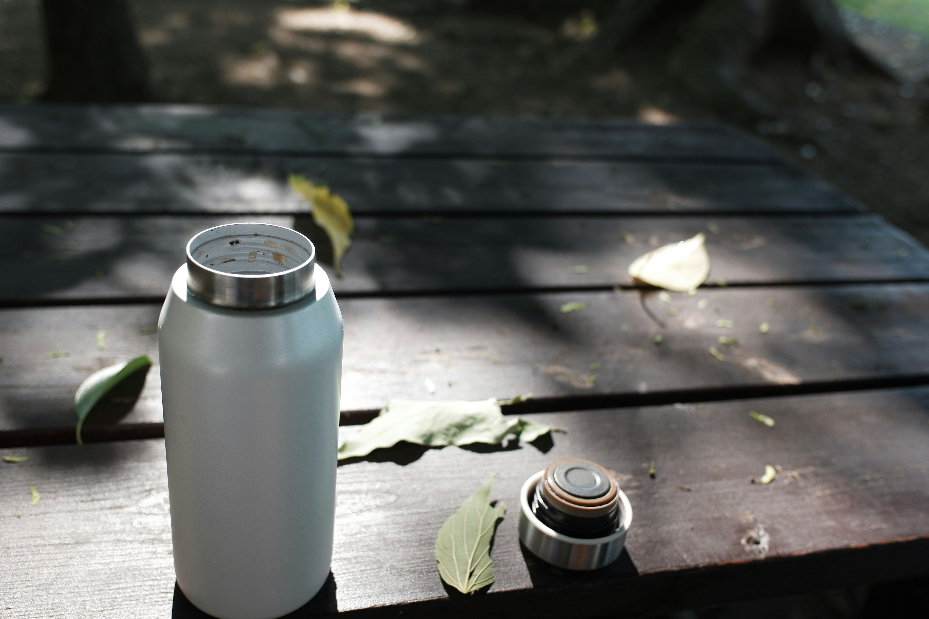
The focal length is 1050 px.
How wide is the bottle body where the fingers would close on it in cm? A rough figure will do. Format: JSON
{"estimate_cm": 6}
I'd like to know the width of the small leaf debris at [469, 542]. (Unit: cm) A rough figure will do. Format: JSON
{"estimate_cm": 2}
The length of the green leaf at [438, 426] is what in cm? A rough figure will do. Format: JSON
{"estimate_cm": 10}
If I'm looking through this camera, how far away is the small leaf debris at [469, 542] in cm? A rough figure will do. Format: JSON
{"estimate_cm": 45}
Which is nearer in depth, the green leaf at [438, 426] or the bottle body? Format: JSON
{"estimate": "bottle body"}
